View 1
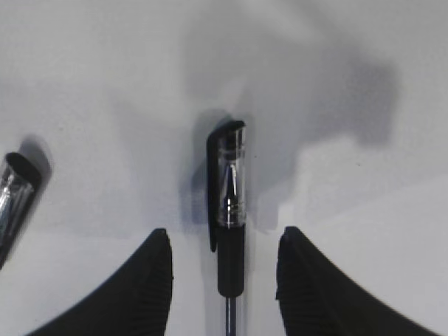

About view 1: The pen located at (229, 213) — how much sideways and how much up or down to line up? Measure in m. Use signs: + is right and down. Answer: [0.003, -0.004]
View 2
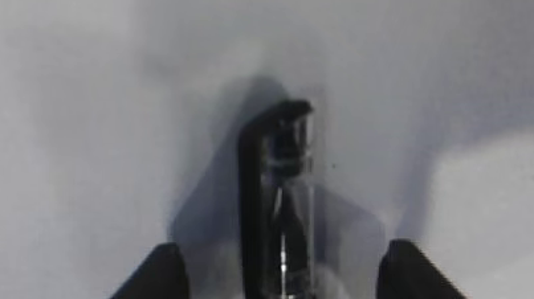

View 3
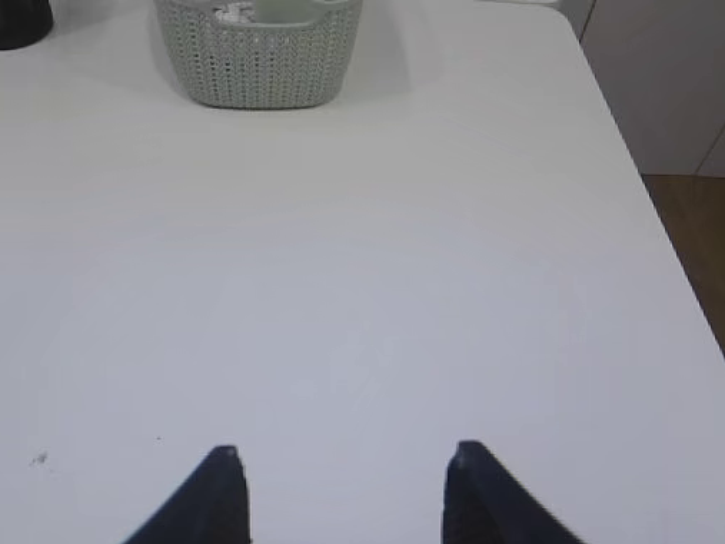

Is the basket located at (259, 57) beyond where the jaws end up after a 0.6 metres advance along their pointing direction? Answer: No
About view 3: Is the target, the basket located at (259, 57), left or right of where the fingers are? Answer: left
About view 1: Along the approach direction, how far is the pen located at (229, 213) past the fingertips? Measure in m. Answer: 0.009
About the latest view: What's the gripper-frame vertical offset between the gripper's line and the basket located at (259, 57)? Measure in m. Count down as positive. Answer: -0.033
